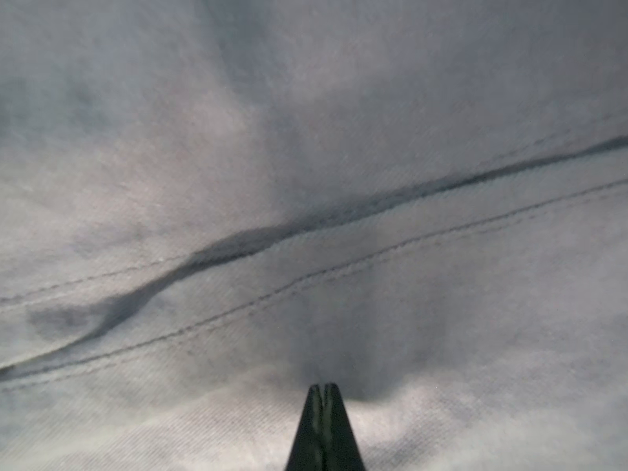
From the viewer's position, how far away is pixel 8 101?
78 mm

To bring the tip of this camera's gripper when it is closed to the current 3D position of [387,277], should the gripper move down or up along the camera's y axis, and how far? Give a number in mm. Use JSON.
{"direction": "up", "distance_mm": 38}

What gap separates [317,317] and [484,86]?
0.089 meters

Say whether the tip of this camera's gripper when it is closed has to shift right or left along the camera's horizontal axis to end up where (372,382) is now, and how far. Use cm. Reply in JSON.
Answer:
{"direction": "right", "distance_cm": 2.2}

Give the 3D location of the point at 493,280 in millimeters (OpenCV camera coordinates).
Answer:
(66, 15, 96)

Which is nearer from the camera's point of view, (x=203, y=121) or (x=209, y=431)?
(x=203, y=121)

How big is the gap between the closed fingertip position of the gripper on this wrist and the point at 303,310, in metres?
0.027

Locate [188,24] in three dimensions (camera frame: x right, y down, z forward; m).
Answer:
(-0.035, -0.055, 0.076)

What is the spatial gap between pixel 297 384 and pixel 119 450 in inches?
2.87

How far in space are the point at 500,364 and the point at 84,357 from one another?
0.152 m

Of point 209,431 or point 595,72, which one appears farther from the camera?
point 209,431

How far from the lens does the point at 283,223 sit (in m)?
0.092

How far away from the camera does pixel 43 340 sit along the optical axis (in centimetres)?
9.0

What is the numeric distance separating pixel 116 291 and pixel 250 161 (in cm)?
6.2

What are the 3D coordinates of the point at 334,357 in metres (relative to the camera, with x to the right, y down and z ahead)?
(0.008, 0.044, 0.101)

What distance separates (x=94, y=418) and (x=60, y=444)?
18 millimetres

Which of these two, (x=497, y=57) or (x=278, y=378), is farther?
(x=278, y=378)

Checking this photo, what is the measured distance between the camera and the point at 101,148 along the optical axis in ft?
0.270

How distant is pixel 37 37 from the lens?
76mm

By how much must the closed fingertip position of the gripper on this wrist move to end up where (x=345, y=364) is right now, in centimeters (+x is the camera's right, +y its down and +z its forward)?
(1.2, -0.6, 0.9)

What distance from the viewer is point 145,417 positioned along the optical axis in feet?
0.326

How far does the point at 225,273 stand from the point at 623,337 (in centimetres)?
14.5

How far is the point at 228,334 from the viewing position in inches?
3.77

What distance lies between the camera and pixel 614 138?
8.3 centimetres

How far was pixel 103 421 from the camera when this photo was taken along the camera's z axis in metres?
0.096
